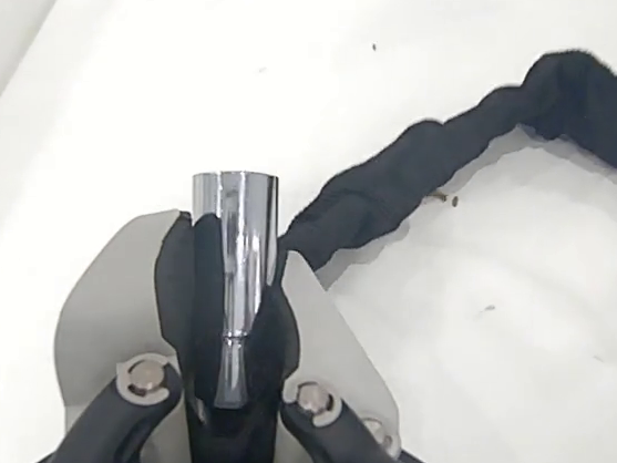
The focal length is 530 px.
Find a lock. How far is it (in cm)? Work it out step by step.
Position in the image: (237, 238)
Edge pixels: (234, 171), (234, 407)
Span in the image = 407 - 171 = 236 px
Real span ≈ 5.0 cm
Depth = focal length × real span / span in the image = 530 × 5.0 / 236 = 11.2 cm
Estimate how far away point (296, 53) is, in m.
0.22
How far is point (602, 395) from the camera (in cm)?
14.2
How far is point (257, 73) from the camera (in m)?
0.22
